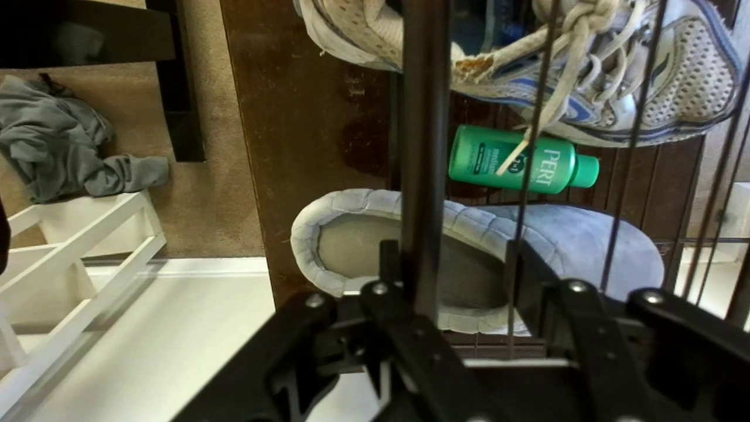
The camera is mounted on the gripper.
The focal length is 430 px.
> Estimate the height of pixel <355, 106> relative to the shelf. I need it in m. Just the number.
0.000
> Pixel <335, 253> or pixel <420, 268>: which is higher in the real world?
pixel <420, 268>
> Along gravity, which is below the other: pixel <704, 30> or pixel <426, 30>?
pixel <704, 30>
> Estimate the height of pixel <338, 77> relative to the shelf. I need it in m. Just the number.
0.000
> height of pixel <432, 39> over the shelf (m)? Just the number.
0.316
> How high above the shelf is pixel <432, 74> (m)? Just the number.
0.316
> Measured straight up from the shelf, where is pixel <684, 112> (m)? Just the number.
0.192
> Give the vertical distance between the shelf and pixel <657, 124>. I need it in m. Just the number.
0.192
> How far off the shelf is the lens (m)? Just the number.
0.446
